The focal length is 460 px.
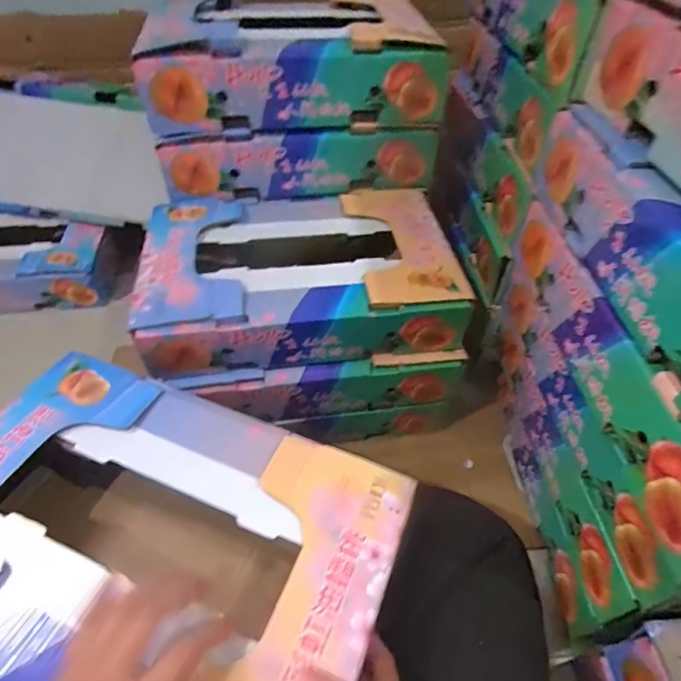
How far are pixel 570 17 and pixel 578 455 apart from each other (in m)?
0.455

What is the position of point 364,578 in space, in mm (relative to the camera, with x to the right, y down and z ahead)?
(19, 183, 354)

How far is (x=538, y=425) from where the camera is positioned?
0.602 m

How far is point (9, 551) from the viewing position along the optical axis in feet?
1.179

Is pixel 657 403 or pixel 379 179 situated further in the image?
pixel 379 179

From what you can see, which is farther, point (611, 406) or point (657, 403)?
point (611, 406)

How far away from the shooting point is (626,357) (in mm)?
393

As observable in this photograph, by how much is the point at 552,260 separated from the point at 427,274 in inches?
5.63

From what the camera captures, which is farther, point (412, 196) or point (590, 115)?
point (412, 196)

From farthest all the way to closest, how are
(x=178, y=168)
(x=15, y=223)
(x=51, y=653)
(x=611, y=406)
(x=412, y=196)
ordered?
1. (x=15, y=223)
2. (x=412, y=196)
3. (x=178, y=168)
4. (x=611, y=406)
5. (x=51, y=653)

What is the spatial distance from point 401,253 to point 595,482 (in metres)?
0.345

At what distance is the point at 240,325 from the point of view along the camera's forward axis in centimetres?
52.0

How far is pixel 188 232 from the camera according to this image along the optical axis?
601 millimetres

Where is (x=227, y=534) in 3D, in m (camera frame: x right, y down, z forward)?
(-0.117, 0.202, 0.482)

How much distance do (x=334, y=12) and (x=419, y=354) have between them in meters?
0.544

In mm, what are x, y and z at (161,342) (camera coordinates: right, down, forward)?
(-197, 2, 511)

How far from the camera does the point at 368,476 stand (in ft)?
1.356

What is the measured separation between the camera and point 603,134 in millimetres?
412

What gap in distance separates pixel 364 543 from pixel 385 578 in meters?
0.030

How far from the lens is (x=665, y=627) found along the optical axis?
15.44 inches

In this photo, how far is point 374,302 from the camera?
0.530 meters

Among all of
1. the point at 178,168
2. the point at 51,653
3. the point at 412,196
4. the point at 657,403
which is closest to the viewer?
the point at 51,653
